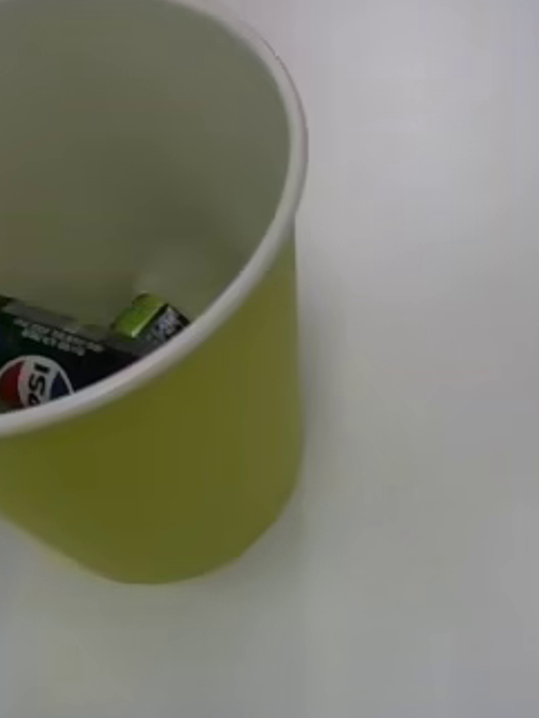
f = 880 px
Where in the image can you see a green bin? [135, 452]
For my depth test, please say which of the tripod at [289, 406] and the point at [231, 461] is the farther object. Can't see any tripod
